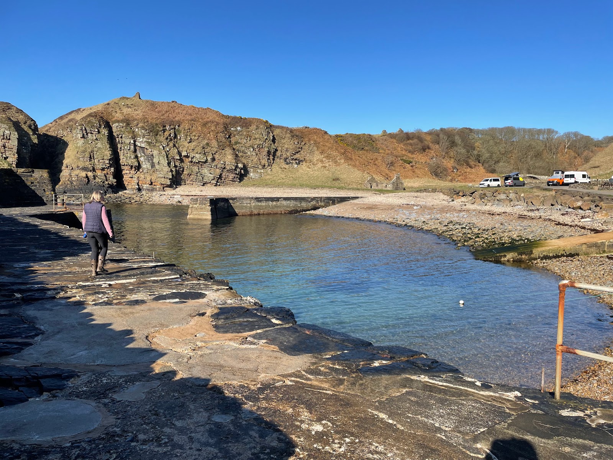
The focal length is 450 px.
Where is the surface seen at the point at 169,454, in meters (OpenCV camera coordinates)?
(-0.83, 1.37, 2.76)

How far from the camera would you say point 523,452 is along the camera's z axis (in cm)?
303

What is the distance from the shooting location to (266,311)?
651cm

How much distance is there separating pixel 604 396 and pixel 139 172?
57120 millimetres

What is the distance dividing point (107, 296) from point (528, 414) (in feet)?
18.8

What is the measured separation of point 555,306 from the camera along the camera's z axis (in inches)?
408

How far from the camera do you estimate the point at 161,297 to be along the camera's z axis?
6820mm

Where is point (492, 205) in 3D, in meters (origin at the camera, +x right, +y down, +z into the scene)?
(12.74, -1.66, 30.94)

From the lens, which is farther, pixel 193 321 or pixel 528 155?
pixel 528 155

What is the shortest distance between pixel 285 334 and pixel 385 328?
154 inches

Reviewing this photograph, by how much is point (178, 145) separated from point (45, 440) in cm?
5947

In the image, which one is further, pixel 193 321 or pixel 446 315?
pixel 446 315

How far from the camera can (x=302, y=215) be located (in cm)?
3856

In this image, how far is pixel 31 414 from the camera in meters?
3.13

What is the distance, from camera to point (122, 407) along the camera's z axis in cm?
334

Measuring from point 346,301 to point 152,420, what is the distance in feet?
26.4

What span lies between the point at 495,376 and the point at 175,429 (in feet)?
17.2

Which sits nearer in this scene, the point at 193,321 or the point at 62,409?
the point at 62,409

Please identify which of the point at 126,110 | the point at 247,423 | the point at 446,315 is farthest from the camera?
the point at 126,110

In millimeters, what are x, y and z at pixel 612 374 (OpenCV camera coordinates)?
(4384, 2064, 6477)

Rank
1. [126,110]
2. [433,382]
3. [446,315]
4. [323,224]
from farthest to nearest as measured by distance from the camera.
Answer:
1. [126,110]
2. [323,224]
3. [446,315]
4. [433,382]

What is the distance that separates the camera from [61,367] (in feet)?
13.4

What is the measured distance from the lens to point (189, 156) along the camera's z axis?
58344 mm
